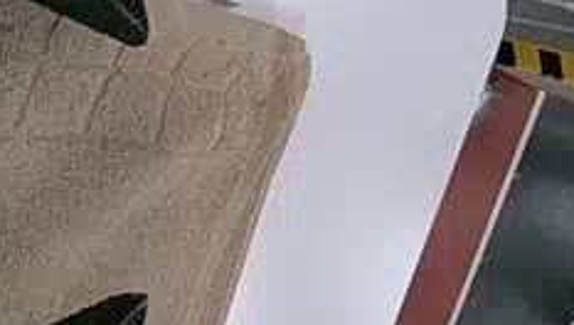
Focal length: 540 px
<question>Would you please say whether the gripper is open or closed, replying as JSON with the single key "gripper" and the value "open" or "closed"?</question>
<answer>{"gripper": "open"}</answer>
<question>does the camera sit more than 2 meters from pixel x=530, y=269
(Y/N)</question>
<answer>Y</answer>
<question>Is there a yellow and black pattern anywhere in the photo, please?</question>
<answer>Yes, there is a yellow and black pattern near the top right corner.</answer>
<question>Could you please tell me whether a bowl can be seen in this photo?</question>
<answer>No, there is no bowl.</answer>
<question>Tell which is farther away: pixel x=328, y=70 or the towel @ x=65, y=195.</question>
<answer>pixel x=328, y=70</answer>
